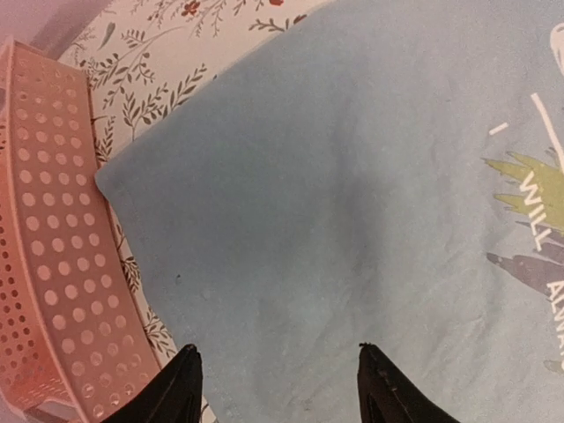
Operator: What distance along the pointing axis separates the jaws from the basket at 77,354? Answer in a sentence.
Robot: Projected onto the approach axis, the distance from the fingertips to the basket at 77,354 comes to 2.1 centimeters.
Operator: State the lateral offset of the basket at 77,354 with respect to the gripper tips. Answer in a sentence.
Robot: Compared with the fingertips, the basket at 77,354 sits off to the side by 11.9 centimeters to the left.
